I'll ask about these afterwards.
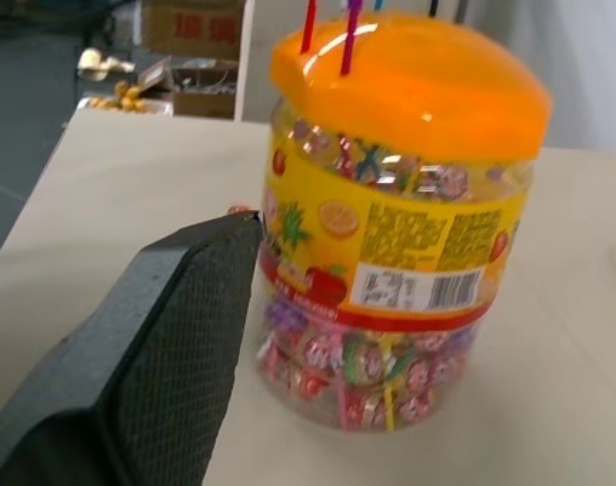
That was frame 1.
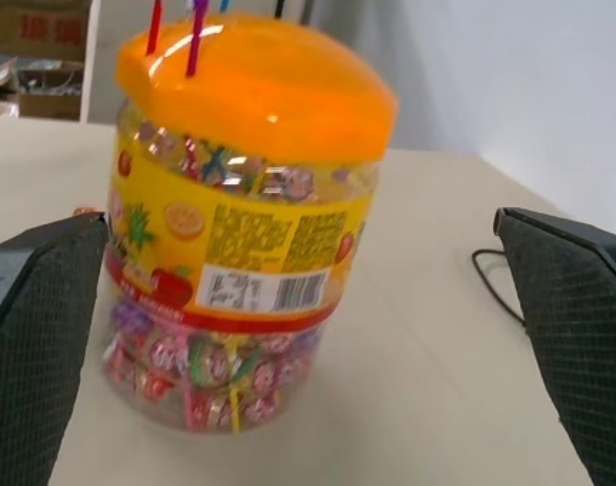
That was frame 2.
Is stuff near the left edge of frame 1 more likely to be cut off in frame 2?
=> yes
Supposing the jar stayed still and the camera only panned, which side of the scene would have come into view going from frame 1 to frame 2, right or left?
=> right
